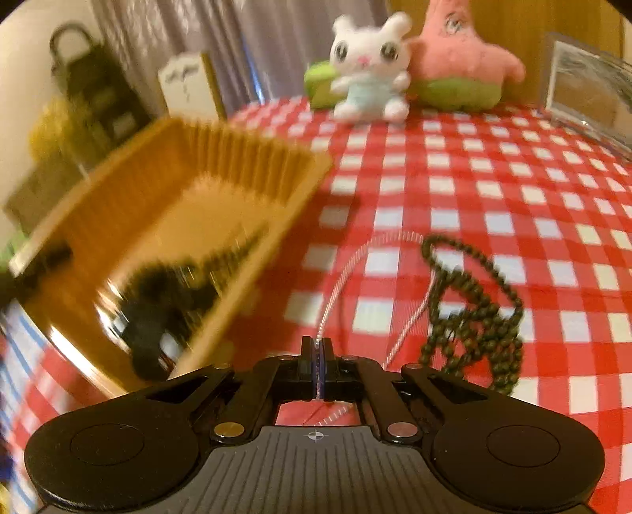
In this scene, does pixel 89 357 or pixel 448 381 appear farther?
pixel 89 357

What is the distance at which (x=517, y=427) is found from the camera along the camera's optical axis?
0.05 meters

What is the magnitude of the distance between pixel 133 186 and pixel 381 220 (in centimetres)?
27.0

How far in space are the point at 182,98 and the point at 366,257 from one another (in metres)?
1.53

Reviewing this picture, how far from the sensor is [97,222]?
243 millimetres

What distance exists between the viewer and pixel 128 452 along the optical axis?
43 millimetres

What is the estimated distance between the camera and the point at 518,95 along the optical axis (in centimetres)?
40.3

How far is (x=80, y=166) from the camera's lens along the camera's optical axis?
134.2 cm

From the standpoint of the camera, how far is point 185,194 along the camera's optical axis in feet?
1.03

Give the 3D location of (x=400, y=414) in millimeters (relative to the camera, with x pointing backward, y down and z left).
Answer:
(-62, 33, -20)

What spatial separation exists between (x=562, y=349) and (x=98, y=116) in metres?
2.34

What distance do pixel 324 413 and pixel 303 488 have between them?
0.14m

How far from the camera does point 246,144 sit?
290 millimetres

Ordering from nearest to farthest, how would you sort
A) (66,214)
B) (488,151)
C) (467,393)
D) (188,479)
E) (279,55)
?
(188,479) → (467,393) → (66,214) → (488,151) → (279,55)

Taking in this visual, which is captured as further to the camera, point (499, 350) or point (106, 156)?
point (106, 156)

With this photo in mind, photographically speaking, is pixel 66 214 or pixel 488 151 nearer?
pixel 66 214

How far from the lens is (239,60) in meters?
1.24

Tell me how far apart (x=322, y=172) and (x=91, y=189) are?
235 millimetres

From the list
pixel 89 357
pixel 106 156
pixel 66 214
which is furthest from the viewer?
pixel 106 156

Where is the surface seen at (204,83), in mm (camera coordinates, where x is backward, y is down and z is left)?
(-1145, -923, 540)

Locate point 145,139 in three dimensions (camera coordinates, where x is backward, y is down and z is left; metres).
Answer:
(-0.269, -0.151, 0.192)

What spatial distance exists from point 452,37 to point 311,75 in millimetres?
255

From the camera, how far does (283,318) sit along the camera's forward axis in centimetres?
23.1
